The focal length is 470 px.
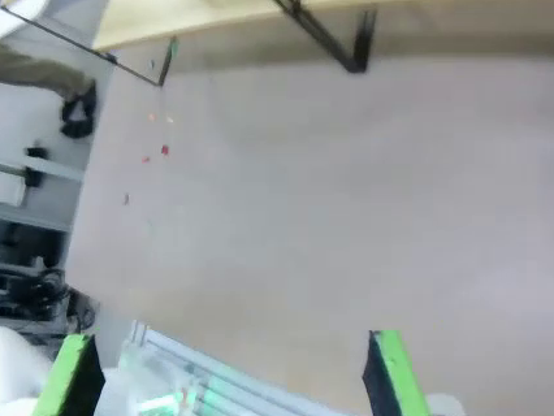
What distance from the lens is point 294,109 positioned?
0.652 meters

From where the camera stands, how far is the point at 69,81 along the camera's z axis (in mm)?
2484

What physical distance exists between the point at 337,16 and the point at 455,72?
207 mm

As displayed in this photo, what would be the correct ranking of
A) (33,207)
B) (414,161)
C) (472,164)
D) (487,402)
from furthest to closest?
(33,207) → (414,161) → (472,164) → (487,402)

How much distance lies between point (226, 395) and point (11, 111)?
3.635 m

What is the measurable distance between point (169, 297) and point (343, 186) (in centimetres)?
33.4

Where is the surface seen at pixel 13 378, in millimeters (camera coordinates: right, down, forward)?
(-409, 272, 620)

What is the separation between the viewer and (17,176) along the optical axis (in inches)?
117.28

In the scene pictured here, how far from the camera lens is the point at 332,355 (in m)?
0.549

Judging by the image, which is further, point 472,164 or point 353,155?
point 353,155

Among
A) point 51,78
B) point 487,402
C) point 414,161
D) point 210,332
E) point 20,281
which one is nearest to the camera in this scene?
point 487,402

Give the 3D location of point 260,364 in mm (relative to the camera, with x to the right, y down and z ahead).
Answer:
(-19, 209, 603)

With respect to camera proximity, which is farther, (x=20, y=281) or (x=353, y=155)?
(x=20, y=281)

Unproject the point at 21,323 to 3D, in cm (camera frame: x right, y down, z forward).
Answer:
(-125.5, 57.5, 202.9)

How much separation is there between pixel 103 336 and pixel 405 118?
204.6cm

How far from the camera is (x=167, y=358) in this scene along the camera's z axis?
35.28 inches

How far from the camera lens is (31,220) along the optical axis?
2058 millimetres

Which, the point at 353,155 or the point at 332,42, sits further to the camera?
the point at 353,155

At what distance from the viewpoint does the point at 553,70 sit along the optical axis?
0.454 m

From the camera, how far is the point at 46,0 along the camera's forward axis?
1329 millimetres

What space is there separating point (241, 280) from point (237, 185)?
0.140 m

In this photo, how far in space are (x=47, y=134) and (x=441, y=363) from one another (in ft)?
10.199

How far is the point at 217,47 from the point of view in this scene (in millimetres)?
772
